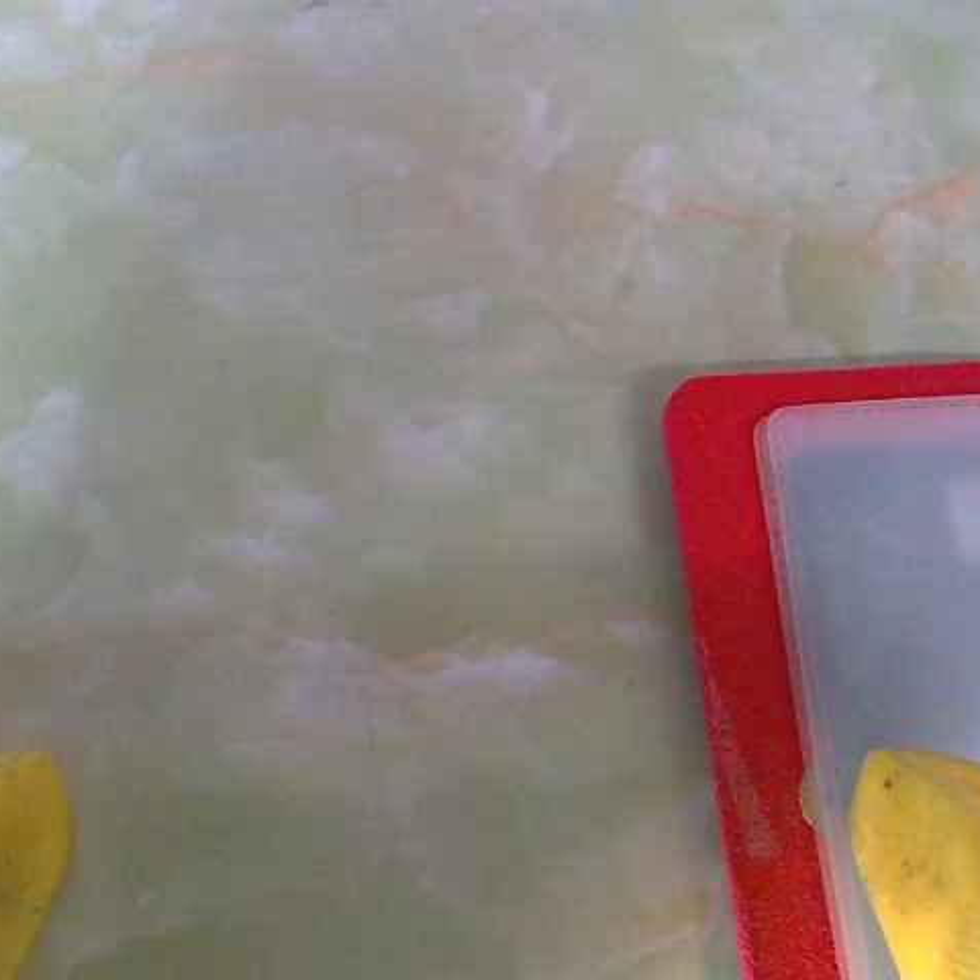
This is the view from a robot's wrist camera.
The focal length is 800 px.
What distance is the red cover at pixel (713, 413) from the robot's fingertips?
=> 5.6 centimetres
